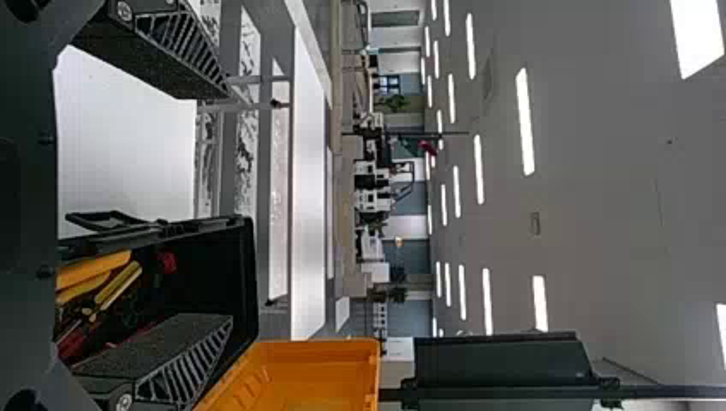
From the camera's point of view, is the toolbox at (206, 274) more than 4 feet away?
no
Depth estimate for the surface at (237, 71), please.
approximately 8.6 feet
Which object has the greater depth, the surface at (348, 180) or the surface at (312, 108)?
the surface at (348, 180)
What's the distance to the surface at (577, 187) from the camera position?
approximately 10.6 feet
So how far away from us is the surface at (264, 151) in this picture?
approximately 10.5 feet
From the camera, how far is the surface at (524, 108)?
approximately 14.0 feet
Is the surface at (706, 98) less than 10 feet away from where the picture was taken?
yes
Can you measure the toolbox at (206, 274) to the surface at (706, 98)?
approximately 8.2 feet
